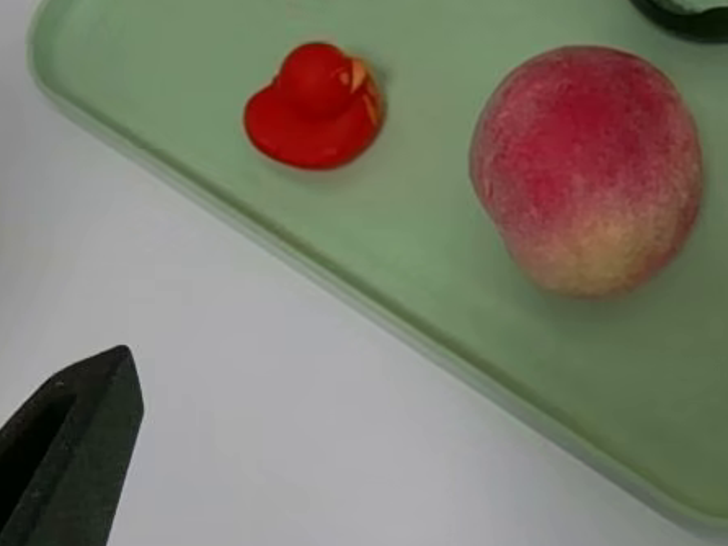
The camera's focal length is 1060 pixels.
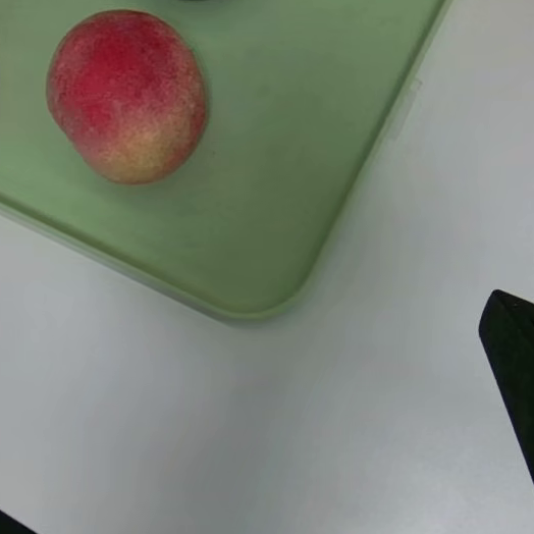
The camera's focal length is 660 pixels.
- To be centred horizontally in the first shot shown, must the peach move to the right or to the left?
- left
